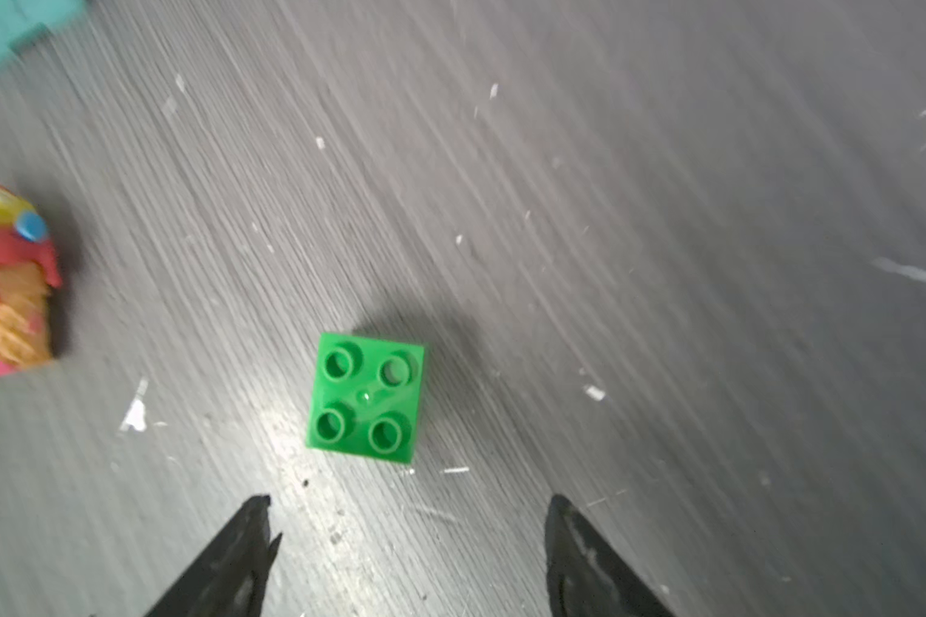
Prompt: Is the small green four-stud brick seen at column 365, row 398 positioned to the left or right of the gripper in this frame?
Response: Left

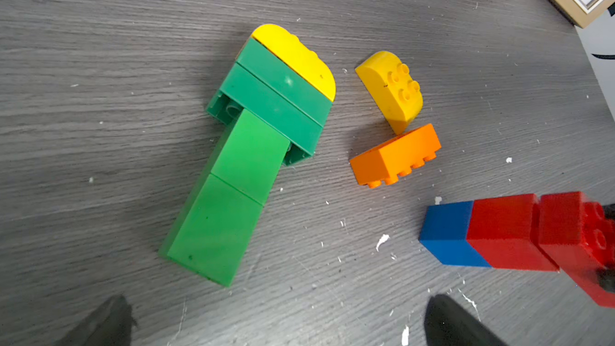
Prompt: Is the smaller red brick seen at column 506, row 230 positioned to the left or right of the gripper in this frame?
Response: Right

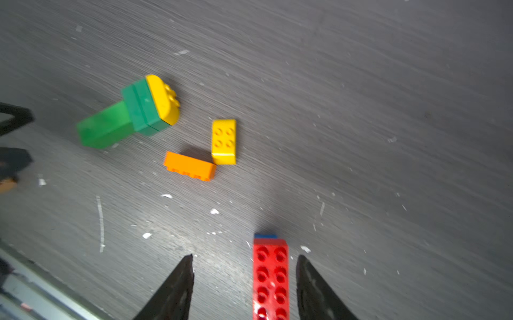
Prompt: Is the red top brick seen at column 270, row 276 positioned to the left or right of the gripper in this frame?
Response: Right

